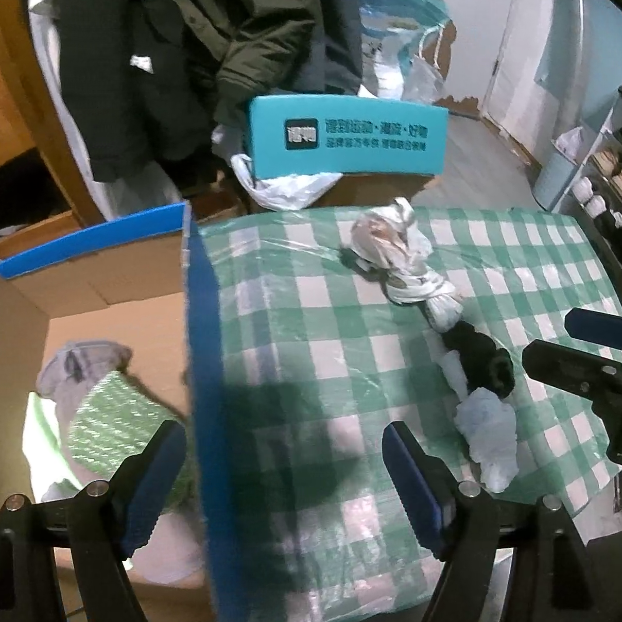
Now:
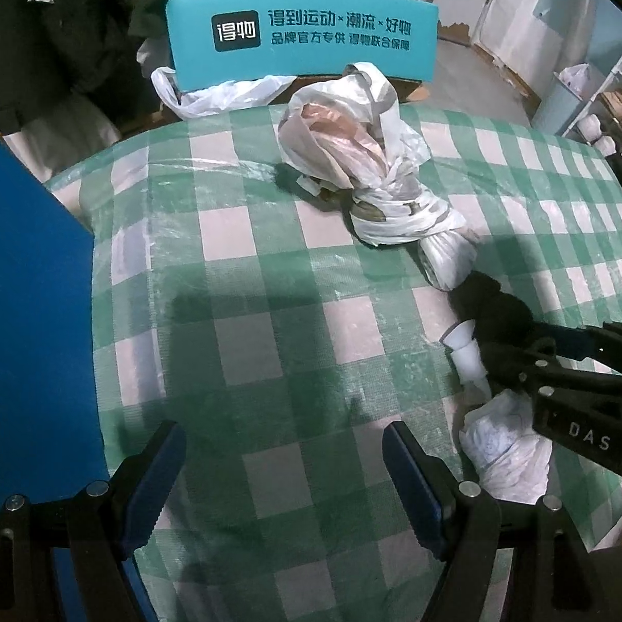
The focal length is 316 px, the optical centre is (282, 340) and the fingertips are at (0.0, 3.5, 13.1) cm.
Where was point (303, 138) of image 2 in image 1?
[365, 239]
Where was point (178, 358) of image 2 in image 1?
[288, 360]
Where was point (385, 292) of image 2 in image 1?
[406, 332]
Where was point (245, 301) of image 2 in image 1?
[326, 332]
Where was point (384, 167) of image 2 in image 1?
[407, 256]
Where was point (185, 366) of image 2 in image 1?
[292, 365]
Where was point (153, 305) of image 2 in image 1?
[272, 329]
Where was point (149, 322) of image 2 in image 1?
[270, 339]
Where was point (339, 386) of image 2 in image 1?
[379, 384]
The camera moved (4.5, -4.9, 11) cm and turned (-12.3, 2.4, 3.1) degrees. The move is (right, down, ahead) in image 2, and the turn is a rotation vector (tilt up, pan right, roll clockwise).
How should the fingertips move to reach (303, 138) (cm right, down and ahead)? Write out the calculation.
Match in image 1: (365, 239)
Lens distortion: too large to triangulate
Depth ≈ 12.4 cm
Right of the camera ≈ 1.0 cm
Down from the camera ≈ -9.3 cm
Offset = (right, down, depth) − fingertips = (1.0, -9.3, 12.4) − (0.0, 3.5, 13.1) = (1.0, -12.8, -0.7) cm
Between the fingers? no
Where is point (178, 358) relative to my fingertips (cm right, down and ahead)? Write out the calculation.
Match in image 1: (288, 360)
Lens distortion: small
Corrected for the turn = (288, 360) rotated by (12.3, -2.4, -3.1) degrees = (274, 292)
Shift in x = 274 − 178 = 96 px
Pixels from centre = 274 − 282 = -8 px
Depth = (focal length × move right − pixels from centre × move ahead) / shift = (316 × 4.5 − (-8) × 11) / 96 = (1422 − (-88)) / 96 = 1510 / 96 = 15.7 cm
Right of the camera ≈ -5.4 cm
Down from the camera ≈ 0.9 cm
Offset = (right, down, depth) − fingertips = (-5.4, 0.9, 15.7) − (0.0, 3.5, 13.1) = (-5.4, -2.6, 2.6) cm
Between the fingers? no
